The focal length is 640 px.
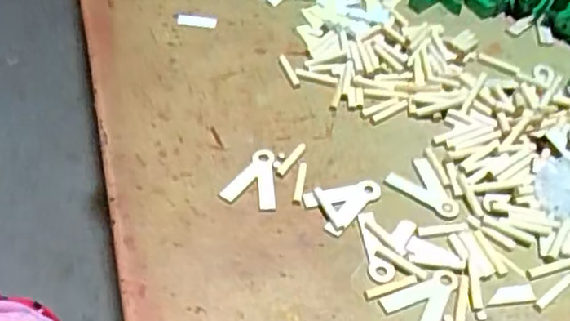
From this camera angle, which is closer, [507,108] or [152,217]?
[152,217]

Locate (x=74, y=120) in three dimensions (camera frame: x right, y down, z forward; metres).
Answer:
(-0.438, -0.081, 1.328)

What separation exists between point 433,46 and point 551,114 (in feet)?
0.306

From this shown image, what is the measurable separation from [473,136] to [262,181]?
135 mm

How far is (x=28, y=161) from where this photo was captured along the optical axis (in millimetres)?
1307

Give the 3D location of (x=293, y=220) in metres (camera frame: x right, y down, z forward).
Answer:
(0.005, 0.035, 0.367)

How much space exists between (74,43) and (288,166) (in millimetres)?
1146

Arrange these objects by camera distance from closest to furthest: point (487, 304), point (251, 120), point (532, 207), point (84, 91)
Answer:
point (487, 304) < point (532, 207) < point (251, 120) < point (84, 91)

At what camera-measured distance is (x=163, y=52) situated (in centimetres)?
45.2

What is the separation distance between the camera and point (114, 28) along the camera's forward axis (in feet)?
1.530

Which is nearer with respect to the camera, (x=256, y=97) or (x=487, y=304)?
(x=487, y=304)

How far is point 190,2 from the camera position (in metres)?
0.492

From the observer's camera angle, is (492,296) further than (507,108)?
No

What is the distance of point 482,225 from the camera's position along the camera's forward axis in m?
0.368

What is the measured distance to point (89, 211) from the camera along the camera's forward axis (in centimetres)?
124.6

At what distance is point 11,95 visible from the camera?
4.647 feet

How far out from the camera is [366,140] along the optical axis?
1.347 feet

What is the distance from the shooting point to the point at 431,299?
0.336 meters

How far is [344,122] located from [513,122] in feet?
0.337

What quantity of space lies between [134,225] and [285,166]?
0.098 metres

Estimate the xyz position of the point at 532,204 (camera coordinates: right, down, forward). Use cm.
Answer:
(14.0, 2.6, 37.7)

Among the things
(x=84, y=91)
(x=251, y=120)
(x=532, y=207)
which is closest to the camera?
(x=532, y=207)

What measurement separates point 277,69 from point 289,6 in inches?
2.87
